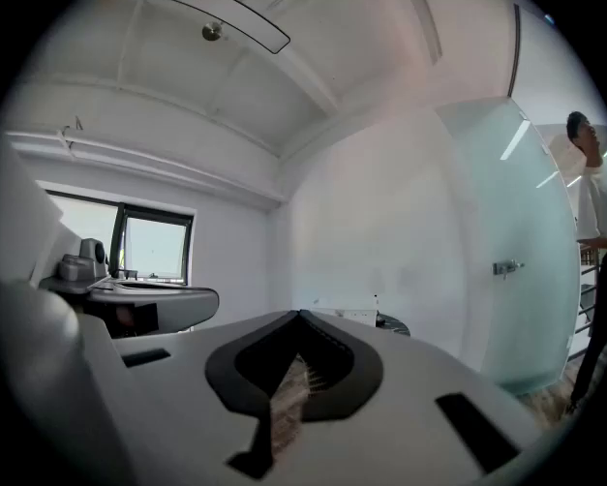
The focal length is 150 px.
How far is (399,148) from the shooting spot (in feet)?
3.343

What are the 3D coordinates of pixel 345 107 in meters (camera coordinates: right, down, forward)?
(0.577, -1.862, 1.541)

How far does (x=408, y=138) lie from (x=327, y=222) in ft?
3.619

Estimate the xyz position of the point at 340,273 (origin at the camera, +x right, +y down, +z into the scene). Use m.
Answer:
(0.346, 0.288, 1.340)

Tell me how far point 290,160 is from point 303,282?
186.1 cm

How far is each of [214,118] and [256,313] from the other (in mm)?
2981

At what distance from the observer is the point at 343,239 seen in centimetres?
135.0

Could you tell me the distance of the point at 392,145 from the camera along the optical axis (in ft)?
3.469

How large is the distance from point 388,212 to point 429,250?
1.414 feet

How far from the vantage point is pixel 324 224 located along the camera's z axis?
1.507m

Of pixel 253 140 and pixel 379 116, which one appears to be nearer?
pixel 379 116

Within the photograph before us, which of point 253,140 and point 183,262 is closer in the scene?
point 183,262

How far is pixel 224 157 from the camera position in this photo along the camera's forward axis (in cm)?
177.2

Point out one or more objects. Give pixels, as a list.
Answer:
- basket (348, 315)

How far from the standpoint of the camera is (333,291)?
1.363 m

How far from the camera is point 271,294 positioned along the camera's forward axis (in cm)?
199.7

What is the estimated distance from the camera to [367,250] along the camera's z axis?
1.190 m
